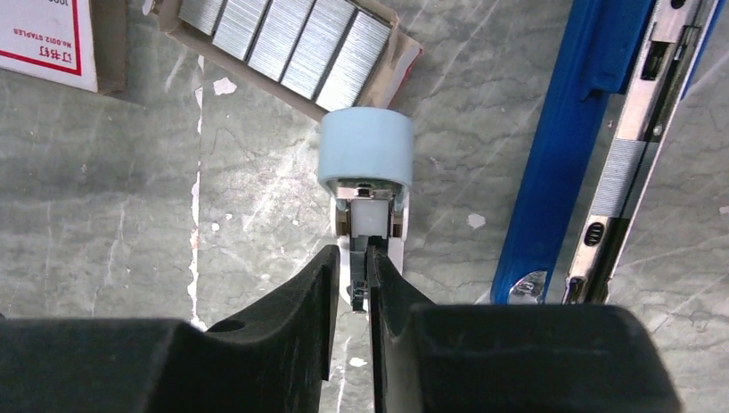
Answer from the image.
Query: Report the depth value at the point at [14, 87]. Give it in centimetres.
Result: Roughly 15 cm.
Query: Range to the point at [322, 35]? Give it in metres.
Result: Roughly 0.13 m from the viewpoint.
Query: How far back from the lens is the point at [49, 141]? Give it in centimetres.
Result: That's 16 cm.
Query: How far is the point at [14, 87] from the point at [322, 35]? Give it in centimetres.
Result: roughly 12 cm
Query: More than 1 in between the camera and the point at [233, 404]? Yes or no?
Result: yes
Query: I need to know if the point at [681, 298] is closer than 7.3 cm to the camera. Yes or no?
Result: no
